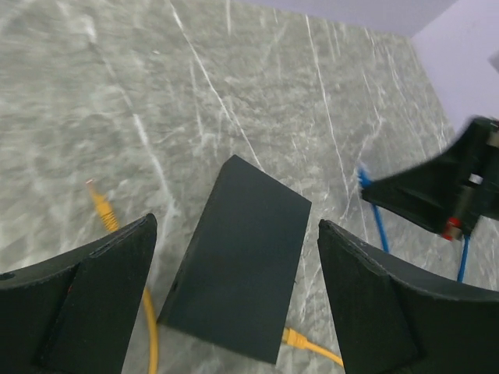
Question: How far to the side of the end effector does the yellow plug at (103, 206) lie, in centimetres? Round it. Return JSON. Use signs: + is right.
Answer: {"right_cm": -10}

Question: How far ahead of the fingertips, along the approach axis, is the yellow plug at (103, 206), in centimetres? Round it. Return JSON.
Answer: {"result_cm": 5}

